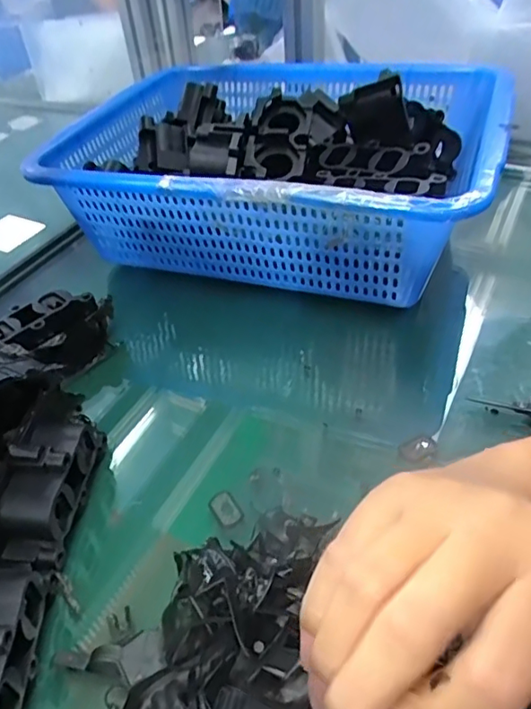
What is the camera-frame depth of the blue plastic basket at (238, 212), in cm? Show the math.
Edges: (20, 167), (503, 167)
Real span across the view ≈ 47.9 cm
Apparent span = 503 - 20 = 483 px
Focal length ≈ 550 px
Depth = focal length × real span / apparent span = 550 × 47.9 / 483 = 54.5 cm
